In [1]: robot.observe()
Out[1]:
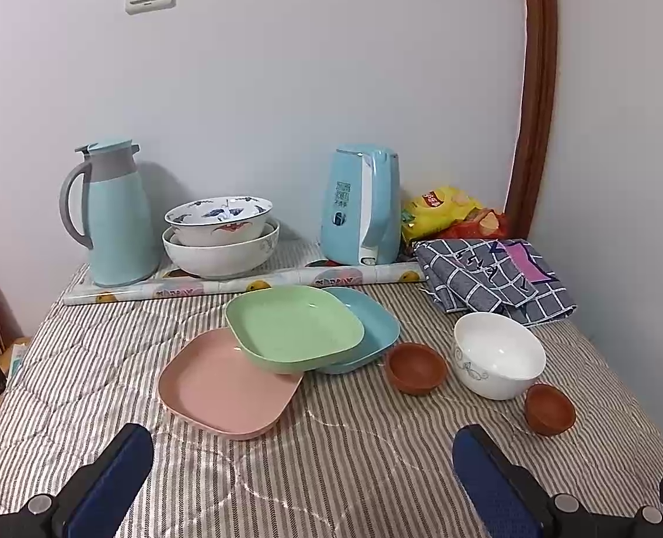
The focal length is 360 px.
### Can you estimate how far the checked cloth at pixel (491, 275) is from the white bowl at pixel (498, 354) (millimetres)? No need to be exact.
Around 188 millimetres.

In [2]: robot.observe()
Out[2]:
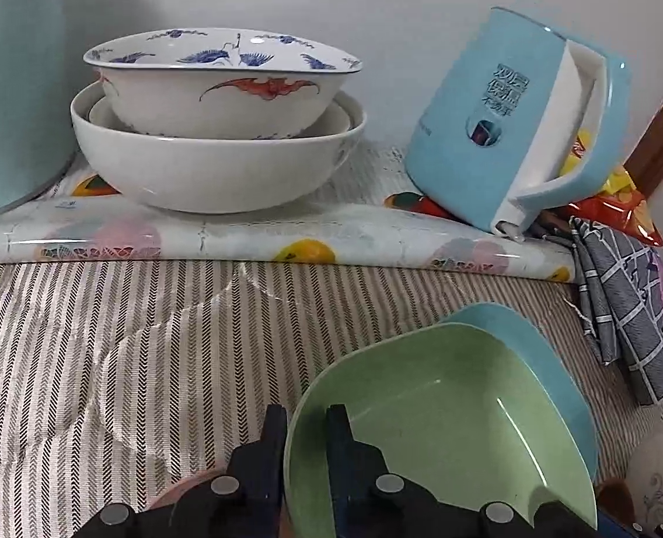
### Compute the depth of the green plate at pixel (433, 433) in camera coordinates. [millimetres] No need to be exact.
Estimated at 140 millimetres.

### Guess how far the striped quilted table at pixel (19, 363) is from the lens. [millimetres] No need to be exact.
The camera is 127 millimetres from the striped quilted table at pixel (19, 363).

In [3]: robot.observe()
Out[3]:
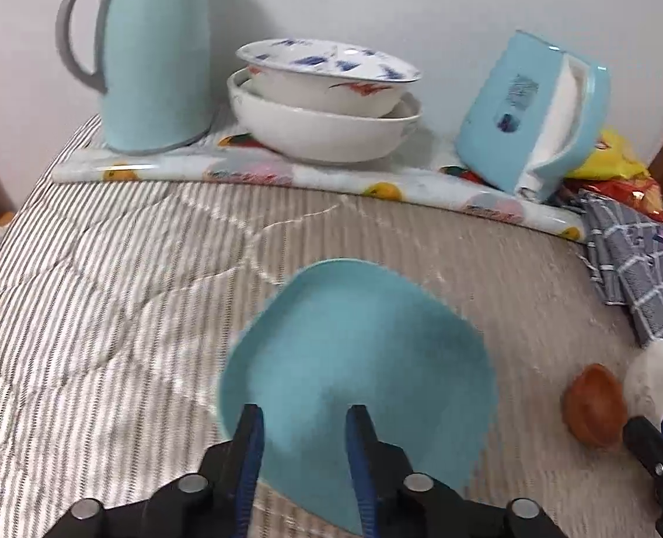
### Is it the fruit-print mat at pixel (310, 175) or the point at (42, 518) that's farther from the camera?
The fruit-print mat at pixel (310, 175) is more distant.

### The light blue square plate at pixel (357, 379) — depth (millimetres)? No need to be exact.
Depth: 205 millimetres.

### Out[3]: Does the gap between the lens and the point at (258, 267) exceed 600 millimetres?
No

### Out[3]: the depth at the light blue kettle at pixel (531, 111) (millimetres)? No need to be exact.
321 millimetres.

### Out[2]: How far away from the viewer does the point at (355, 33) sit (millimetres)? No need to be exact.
The point at (355, 33) sits about 295 millimetres away.

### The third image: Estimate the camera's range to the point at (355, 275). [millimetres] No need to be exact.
It's about 222 millimetres away.

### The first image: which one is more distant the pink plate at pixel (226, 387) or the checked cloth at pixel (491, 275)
That would be the checked cloth.

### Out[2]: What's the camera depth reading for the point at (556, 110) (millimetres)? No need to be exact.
It's 216 millimetres away.

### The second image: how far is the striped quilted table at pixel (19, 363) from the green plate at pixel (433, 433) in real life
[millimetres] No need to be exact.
It's about 208 millimetres.

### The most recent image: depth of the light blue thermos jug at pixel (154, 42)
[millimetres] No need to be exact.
250 millimetres or so.

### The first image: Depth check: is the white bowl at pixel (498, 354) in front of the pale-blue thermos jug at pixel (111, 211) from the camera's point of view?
Yes

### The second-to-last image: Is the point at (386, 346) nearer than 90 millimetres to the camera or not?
No

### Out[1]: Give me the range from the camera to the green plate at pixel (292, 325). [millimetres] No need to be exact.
426 millimetres or so.

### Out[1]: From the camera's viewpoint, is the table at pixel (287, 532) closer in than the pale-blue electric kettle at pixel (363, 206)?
Yes

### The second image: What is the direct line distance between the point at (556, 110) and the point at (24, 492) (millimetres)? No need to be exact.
400 millimetres or so.

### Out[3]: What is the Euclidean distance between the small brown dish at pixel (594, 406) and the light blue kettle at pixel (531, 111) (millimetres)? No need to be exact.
~299 millimetres

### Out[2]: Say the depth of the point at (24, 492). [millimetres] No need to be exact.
90 millimetres from the camera.

